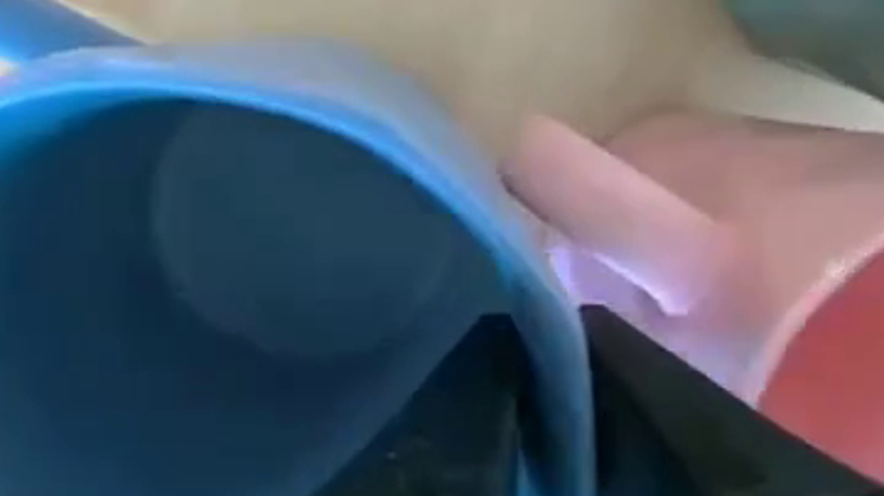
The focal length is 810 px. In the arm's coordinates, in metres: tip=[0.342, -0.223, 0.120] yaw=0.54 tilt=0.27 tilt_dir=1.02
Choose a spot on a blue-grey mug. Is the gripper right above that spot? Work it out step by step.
Blue-grey mug: at (133, 313)
Where the gripper would land: (437, 251)
Error right in the picture: about -0.057 m
Error up in the picture: about -0.004 m
Picture right, in the arm's axes = (cos(yaw), sin(yaw)) = (cos(0.54), sin(0.54)) = (0.858, 0.514)
Picture up, in the arm's axes = (-sin(yaw), cos(yaw)) = (-0.514, 0.858)
Move = error right * picture right + error up * picture up = -0.057 * (0.858, 0.514) + (-0.004) * (-0.514, 0.858) = (-0.047, -0.033) m
Goal = tip + move = (0.342, -0.223) + (-0.047, -0.033) = (0.295, -0.256) m
Length of the move = sqrt((-0.047)^2 + (-0.033)^2) = 0.057 m
Lined up (within 0.02 m)? 0.057 >= 0.02, so no
